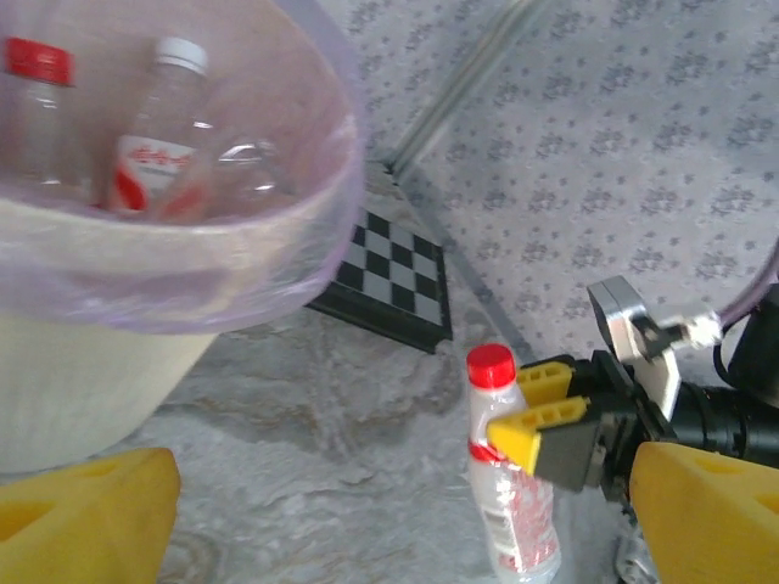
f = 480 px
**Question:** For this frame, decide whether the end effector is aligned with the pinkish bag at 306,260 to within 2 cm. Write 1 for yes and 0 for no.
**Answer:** 0

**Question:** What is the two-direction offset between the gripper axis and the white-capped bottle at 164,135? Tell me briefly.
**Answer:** Go 15 cm to the left and 3 cm up.

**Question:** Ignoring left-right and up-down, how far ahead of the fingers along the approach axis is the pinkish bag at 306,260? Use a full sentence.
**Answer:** Depth-wise, along the approach, the pinkish bag at 306,260 lies in front of the fingers by 12 cm.

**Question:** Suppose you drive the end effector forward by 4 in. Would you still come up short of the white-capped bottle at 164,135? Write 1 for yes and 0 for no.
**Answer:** 1

